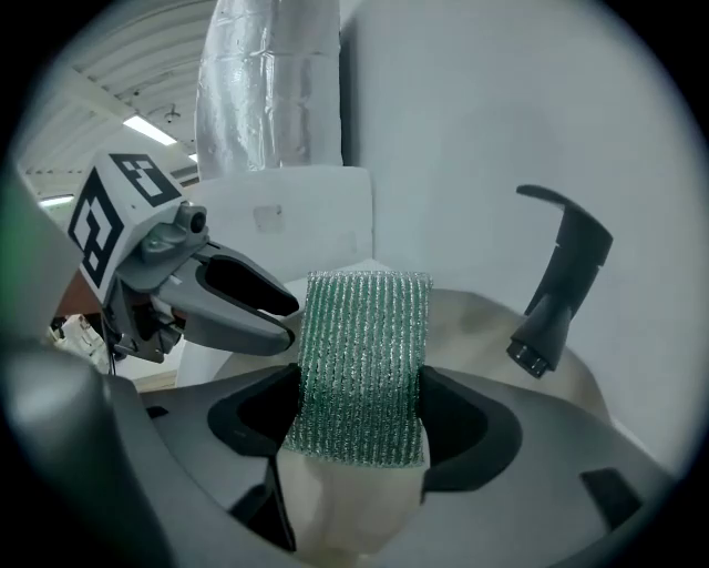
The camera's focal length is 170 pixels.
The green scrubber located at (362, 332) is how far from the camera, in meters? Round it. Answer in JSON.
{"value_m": 0.09}
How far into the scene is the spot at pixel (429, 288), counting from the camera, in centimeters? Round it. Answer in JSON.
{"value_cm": 9}
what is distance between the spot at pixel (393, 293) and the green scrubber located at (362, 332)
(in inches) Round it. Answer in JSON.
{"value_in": 1}
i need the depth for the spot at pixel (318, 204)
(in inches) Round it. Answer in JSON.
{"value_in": 14}
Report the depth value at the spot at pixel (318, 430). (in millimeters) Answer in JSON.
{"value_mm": 70}
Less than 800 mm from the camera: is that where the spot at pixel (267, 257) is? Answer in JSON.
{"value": true}
